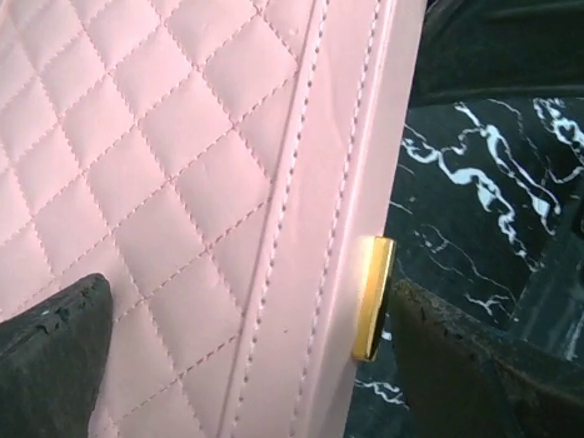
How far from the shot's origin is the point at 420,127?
0.421 metres

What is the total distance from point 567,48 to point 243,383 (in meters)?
0.121

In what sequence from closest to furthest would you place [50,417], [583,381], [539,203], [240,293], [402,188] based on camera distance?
[583,381]
[50,417]
[240,293]
[402,188]
[539,203]

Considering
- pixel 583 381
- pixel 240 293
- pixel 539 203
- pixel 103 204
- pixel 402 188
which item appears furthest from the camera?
pixel 539 203

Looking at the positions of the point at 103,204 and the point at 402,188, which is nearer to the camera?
the point at 103,204

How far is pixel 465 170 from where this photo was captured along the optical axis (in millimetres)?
438

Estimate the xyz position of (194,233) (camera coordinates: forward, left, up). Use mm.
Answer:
(142, 26, -4)

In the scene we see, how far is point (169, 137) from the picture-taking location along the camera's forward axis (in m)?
0.155

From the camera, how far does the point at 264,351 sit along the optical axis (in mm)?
123

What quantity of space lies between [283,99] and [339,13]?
26mm

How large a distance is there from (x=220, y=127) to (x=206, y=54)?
0.025 m

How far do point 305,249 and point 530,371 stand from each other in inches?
2.20

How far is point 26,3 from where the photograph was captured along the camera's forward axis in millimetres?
211

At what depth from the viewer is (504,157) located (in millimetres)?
457

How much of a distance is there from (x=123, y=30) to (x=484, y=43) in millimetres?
113

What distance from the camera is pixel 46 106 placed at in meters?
0.188

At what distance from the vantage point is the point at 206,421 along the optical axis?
126 mm

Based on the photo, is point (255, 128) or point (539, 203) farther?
point (539, 203)

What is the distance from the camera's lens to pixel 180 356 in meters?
0.135

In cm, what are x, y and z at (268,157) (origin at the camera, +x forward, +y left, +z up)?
(13.7, 0.6, 1.6)

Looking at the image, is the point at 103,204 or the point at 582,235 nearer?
the point at 103,204

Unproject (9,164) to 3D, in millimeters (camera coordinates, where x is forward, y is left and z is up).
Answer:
(191, 104, 20)

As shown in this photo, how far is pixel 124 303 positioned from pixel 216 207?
0.127 feet
